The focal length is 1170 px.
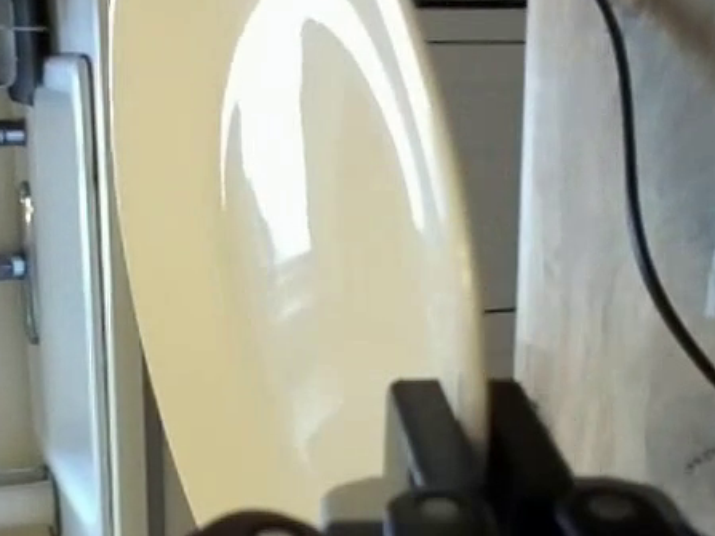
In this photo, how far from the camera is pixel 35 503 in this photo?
6.319 ft

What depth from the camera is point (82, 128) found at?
135.4 cm

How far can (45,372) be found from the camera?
177.4 cm

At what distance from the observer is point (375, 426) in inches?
8.97

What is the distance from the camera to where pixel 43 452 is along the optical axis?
1.979 metres

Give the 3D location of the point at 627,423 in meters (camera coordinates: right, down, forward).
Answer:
(0.112, 0.065, 0.501)

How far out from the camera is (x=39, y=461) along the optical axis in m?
1.994

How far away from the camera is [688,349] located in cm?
45.3

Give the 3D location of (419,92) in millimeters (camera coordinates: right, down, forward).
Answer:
(9, -25, 172)

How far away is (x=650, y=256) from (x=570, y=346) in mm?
78

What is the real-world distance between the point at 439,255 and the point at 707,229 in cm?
29.9

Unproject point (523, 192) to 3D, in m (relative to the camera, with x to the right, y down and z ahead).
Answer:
(0.077, -0.035, 0.561)

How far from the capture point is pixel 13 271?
1843mm

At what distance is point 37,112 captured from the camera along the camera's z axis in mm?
1644
